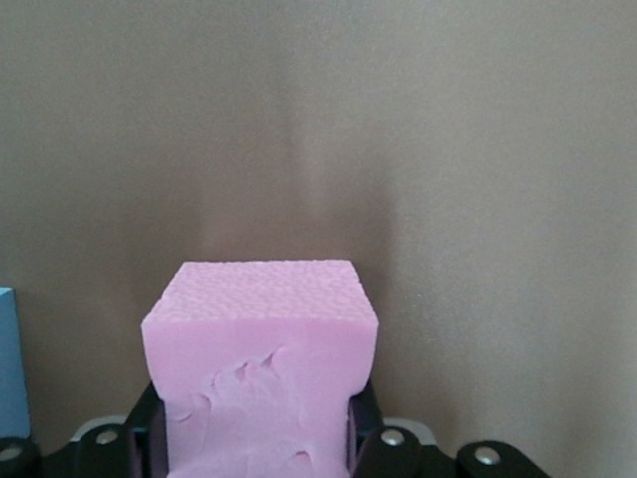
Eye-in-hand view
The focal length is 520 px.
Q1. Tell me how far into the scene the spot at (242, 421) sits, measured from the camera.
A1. 137 mm

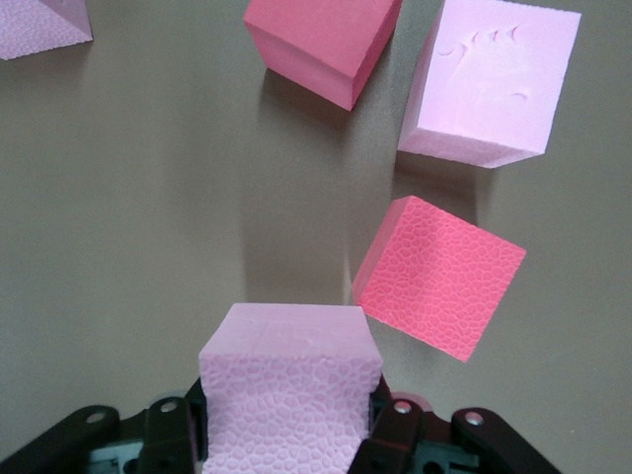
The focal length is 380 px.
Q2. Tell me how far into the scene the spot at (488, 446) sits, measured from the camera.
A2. 95 mm

